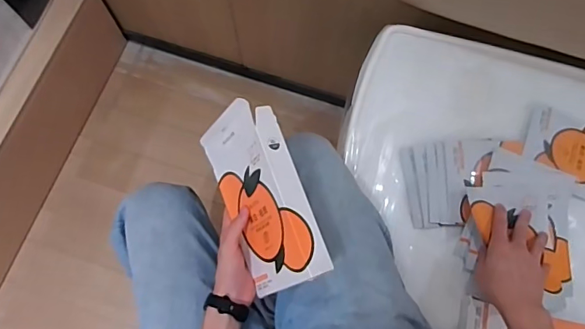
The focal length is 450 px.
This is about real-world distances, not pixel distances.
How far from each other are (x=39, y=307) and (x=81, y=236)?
0.633ft

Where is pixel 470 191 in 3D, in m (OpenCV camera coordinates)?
(0.266, 0.040, 0.673)

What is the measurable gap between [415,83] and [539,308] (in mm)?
381

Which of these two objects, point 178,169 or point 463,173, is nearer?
point 463,173

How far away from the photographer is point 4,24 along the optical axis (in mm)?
954

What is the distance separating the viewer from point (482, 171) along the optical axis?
0.683 meters

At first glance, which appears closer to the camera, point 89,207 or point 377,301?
point 377,301

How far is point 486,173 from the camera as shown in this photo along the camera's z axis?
0.681 meters

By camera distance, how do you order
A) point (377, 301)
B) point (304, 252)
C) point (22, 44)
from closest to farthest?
point (304, 252)
point (377, 301)
point (22, 44)

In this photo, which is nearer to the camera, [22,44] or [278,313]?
[278,313]

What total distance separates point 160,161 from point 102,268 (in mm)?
316

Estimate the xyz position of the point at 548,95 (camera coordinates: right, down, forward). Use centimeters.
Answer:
(43.0, -11.7, 75.1)

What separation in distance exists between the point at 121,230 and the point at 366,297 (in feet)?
1.282

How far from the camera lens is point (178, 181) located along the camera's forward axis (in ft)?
4.178

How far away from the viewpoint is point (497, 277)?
0.570 metres

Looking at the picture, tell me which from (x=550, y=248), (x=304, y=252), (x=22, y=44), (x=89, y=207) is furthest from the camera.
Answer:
(x=89, y=207)

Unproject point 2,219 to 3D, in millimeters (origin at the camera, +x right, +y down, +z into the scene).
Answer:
(-674, 127, 1070)

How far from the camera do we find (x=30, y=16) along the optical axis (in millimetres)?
1010

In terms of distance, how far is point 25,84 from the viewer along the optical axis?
1.019 m

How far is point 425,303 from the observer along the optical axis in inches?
26.49

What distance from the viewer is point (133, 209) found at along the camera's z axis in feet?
2.269

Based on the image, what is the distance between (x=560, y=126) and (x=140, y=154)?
100.9 cm

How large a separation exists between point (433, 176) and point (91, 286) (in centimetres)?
92.5
